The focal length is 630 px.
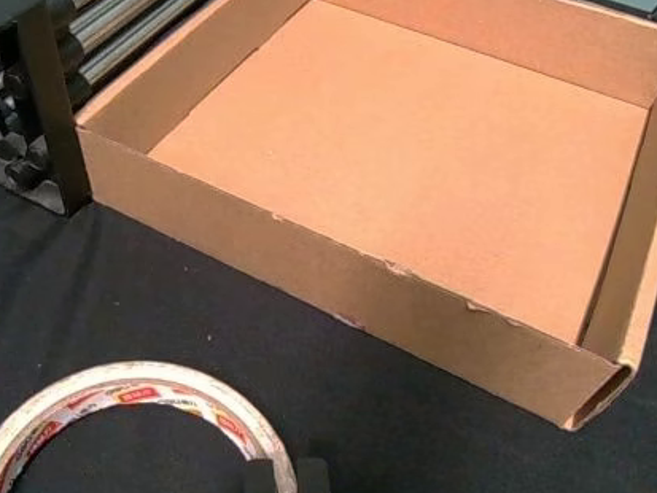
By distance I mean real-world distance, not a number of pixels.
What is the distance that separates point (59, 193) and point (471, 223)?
6.59 inches

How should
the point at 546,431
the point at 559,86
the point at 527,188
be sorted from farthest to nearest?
the point at 559,86, the point at 527,188, the point at 546,431

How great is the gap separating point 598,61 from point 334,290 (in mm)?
201

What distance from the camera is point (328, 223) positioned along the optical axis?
25.4 cm

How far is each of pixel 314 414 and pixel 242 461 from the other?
0.028m

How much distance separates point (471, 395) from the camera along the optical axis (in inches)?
8.33

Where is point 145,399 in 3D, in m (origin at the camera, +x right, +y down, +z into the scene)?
(-0.059, 0.049, 0.194)

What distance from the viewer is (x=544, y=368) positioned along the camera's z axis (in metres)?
0.194

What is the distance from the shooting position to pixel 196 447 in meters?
0.187

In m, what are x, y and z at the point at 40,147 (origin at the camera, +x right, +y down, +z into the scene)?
(-0.104, -0.036, 0.219)

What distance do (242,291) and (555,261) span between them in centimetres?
12.4

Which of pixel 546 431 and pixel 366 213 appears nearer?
pixel 546 431

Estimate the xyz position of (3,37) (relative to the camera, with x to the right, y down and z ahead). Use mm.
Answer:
(-99, -64, 184)

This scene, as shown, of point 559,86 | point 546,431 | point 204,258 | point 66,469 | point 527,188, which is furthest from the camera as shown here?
point 559,86

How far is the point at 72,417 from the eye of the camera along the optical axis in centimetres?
18.5

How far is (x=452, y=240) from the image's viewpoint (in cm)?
25.6

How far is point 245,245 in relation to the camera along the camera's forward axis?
221mm

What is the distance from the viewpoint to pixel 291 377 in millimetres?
207

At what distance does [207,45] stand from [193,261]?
10.7 centimetres

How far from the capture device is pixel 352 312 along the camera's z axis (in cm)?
21.8

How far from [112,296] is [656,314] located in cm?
20.1

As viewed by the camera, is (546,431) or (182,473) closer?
(182,473)

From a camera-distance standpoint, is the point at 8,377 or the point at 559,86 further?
the point at 559,86
